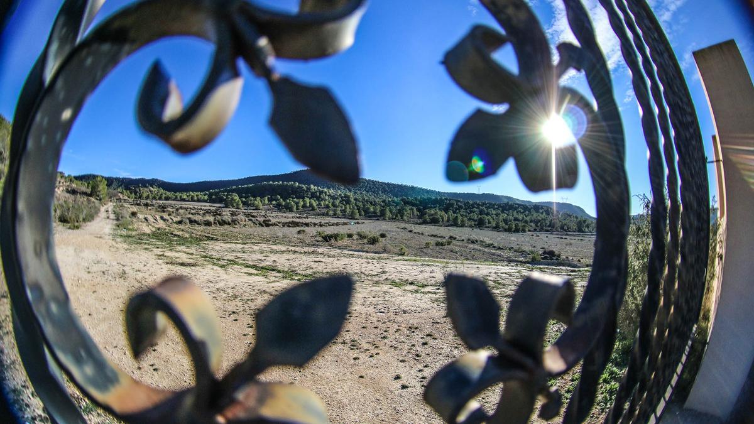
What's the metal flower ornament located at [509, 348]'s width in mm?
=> 83 mm
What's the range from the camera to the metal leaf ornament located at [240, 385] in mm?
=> 211 mm
